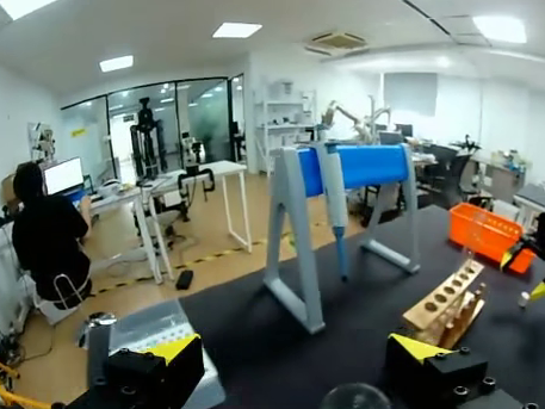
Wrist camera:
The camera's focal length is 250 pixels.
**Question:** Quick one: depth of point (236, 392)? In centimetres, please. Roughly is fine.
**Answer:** 26 centimetres

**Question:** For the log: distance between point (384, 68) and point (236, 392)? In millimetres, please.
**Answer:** 6330 millimetres

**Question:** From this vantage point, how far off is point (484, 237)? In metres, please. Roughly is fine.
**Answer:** 0.51 metres

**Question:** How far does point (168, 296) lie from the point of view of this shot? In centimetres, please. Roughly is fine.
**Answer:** 162 centimetres

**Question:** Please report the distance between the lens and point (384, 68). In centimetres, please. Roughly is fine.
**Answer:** 488 centimetres

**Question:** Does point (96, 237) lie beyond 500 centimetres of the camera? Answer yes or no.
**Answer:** no

